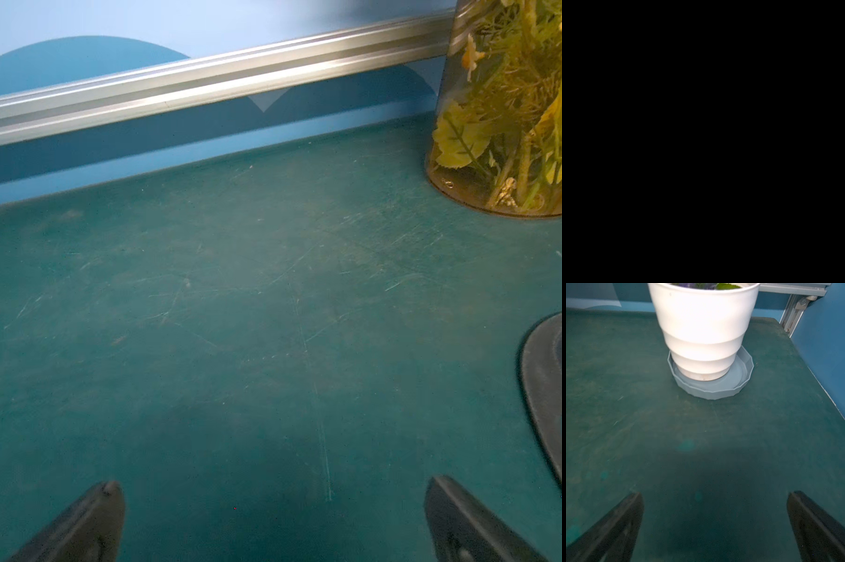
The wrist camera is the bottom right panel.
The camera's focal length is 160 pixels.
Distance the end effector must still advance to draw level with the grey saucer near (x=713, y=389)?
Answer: About 16.7 centimetres.
